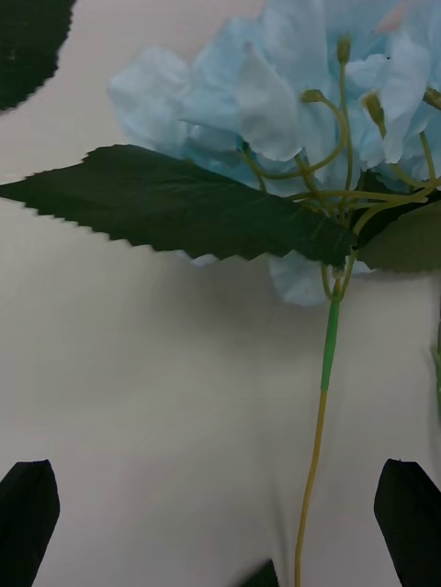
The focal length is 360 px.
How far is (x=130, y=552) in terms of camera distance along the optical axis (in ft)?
0.61

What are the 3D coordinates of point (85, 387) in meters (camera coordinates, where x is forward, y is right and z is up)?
(0.184, -0.068, -0.048)

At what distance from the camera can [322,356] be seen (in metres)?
0.20

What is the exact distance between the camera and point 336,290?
0.20m

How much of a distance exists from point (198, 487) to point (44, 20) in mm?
251

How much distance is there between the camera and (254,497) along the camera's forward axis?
19.3 cm

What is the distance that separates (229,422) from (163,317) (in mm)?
66

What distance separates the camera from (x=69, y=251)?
183 mm

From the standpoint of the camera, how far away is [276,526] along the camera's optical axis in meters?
0.20

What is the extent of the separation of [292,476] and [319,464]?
1.6 centimetres

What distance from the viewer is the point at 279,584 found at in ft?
0.64

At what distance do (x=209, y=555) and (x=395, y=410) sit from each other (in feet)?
0.42

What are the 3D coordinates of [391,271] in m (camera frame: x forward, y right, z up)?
(0.200, 0.096, 0.012)

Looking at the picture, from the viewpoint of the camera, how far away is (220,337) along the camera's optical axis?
0.626ft

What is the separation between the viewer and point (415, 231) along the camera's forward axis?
0.20 m

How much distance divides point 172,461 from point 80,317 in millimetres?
90

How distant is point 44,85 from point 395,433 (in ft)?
0.87

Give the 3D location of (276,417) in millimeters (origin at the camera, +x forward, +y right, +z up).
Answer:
(194, 31, -67)
